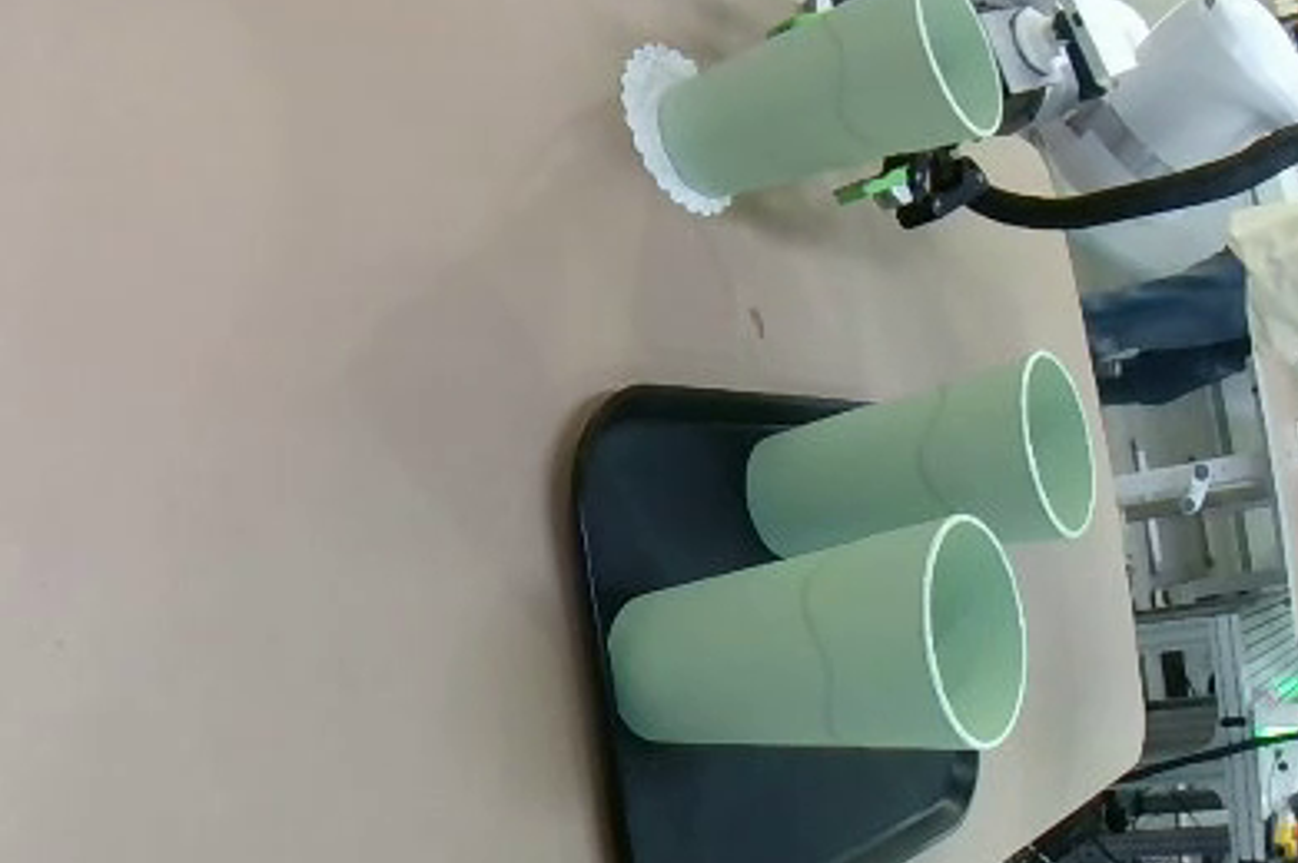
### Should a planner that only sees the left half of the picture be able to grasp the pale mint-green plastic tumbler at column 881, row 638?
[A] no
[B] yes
[A] no

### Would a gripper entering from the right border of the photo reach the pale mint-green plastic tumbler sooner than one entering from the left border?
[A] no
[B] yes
[B] yes

